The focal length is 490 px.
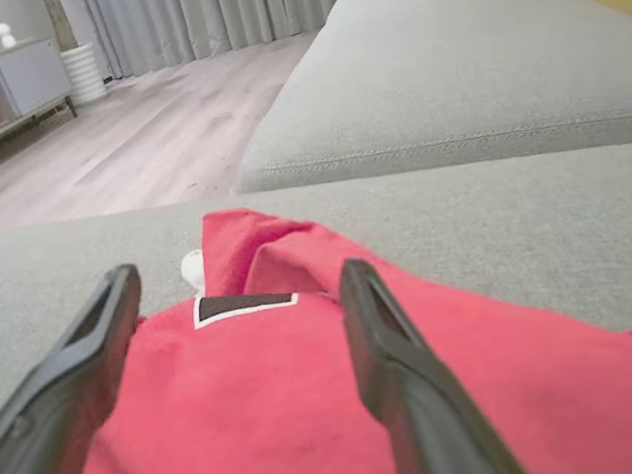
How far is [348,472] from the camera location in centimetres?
14.9

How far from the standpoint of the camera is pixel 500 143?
0.546 m

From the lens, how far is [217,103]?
7.638 feet

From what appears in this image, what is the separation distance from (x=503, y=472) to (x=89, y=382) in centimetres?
6.1

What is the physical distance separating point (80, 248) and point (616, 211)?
1.261 ft

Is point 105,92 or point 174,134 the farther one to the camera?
point 105,92

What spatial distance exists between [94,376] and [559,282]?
0.749ft

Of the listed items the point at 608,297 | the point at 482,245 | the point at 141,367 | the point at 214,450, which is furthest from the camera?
the point at 482,245

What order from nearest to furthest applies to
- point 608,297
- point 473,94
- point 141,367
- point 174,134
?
1. point 141,367
2. point 608,297
3. point 473,94
4. point 174,134

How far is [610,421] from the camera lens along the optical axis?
14.5 centimetres

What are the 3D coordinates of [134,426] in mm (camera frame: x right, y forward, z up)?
(-64, 169, -68)

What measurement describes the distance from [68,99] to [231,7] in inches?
53.11

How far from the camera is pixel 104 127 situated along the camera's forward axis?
2434mm

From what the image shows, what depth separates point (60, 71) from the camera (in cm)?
272.5

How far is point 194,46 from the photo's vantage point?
11.890 feet

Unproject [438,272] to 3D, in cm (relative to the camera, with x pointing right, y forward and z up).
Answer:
(6.3, 27.2, -1.9)

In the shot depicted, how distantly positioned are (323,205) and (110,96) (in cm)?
323.8

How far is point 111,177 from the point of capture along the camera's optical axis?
1726 mm

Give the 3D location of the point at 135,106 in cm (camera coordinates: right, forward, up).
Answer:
(-101.9, 269.2, 74.3)

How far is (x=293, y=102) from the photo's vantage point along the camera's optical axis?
2.388 feet

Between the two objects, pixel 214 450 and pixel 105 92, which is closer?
pixel 214 450

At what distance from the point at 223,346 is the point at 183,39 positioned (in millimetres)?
3862

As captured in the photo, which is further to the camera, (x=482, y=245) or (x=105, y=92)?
(x=105, y=92)
